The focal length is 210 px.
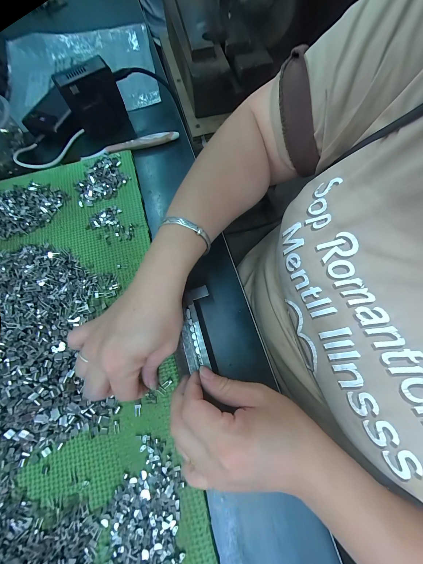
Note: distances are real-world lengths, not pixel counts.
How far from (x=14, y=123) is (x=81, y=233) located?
8.98 inches

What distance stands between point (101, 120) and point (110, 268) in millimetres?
263

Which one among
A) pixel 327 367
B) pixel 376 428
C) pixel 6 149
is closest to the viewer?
pixel 376 428

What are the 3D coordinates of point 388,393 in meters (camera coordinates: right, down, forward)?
(0.109, 0.069, 0.129)

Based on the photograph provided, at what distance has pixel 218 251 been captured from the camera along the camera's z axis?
0.839 ft

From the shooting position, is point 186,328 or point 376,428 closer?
point 376,428

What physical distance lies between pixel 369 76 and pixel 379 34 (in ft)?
0.074

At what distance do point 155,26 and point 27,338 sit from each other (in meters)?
1.046

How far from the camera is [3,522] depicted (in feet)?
0.598

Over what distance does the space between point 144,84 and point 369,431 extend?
1.774ft

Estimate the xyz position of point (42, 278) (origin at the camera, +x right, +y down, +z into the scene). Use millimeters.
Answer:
(-196, -4, 243)

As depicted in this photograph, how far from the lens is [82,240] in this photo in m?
0.275

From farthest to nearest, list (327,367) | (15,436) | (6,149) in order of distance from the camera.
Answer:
(6,149) > (15,436) > (327,367)

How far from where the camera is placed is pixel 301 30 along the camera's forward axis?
1.080ft

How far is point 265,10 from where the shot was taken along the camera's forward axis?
0.335m

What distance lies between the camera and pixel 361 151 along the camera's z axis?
6.56 inches

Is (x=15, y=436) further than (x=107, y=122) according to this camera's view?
No

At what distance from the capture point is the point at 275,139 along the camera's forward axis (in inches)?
8.24

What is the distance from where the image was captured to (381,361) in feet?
0.442

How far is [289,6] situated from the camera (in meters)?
0.314

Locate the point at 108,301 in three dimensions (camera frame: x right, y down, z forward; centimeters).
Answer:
(-12.1, 2.3, 24.5)

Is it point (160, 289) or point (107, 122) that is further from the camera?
point (107, 122)

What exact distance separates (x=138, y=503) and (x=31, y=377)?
149 millimetres
